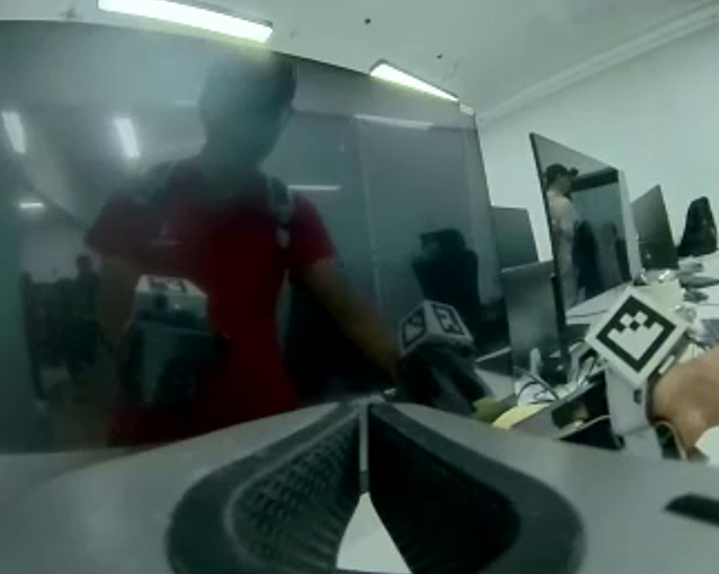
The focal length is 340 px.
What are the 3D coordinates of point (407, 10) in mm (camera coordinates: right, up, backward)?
(464, 2561, -2481)

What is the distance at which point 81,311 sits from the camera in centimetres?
20.0

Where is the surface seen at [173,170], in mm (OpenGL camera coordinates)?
(-129, 77, -204)

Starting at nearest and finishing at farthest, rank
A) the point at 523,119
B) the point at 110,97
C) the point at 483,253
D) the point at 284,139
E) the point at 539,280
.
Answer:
the point at 110,97
the point at 284,139
the point at 483,253
the point at 539,280
the point at 523,119

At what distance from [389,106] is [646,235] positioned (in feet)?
5.478

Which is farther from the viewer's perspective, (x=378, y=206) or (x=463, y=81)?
(x=463, y=81)

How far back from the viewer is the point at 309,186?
265mm

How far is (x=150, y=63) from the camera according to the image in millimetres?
183

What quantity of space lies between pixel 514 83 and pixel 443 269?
4.426 meters

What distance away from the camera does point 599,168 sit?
0.649m

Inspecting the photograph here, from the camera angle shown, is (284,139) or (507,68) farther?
(507,68)

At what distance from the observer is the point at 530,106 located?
11.473 feet

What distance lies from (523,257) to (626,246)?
1.640 feet

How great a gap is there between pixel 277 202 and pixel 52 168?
0.543 ft

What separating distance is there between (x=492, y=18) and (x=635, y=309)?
3.756m

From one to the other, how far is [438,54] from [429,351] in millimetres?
3952

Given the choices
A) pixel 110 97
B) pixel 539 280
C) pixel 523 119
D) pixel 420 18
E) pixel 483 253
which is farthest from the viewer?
pixel 523 119

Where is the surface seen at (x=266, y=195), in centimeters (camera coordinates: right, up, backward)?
(-7.1, 6.9, -24.5)

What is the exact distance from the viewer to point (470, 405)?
1.240ft

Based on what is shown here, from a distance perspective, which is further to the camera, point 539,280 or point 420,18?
point 420,18

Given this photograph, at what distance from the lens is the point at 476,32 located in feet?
9.274

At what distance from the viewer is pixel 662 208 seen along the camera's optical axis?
111.8 centimetres

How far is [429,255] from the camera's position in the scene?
34.6 cm
